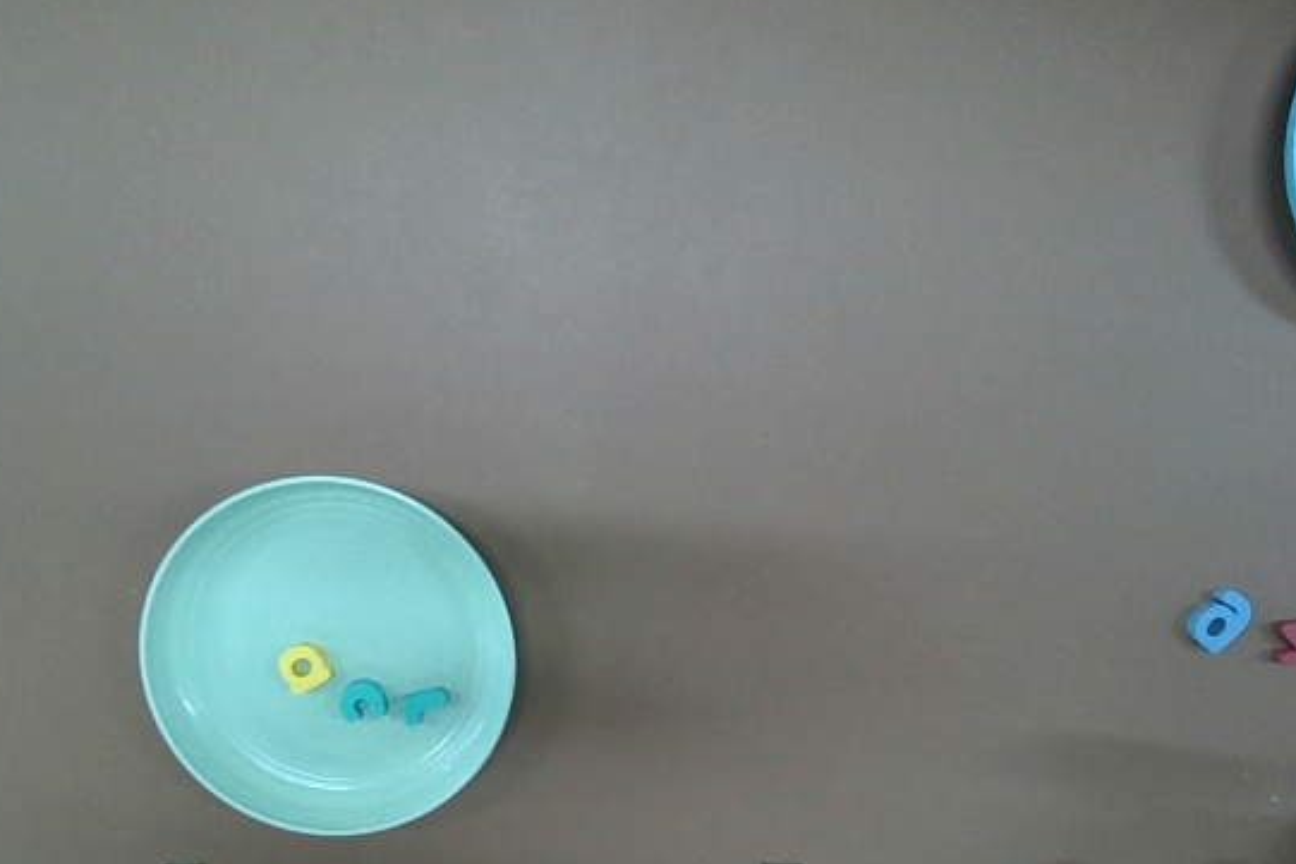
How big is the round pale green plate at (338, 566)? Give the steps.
Physical span ≈ 19.9 cm
Edges: (140, 655), (516, 655)
Apparent span = 516 − 140 = 376 px
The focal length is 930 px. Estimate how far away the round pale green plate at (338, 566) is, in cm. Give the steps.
Distance from the camera = focal length × physical span ÷ apparent span = 930 × 19.9 ÷ 376 = 49.2 cm
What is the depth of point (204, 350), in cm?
48.4
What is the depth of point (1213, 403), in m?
0.49
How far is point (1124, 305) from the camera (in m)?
0.48
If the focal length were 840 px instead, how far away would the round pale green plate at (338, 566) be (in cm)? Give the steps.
Distance from the camera = focal length × physical span ÷ apparent span = 840 × 19.9 ÷ 376 = 44.5 cm
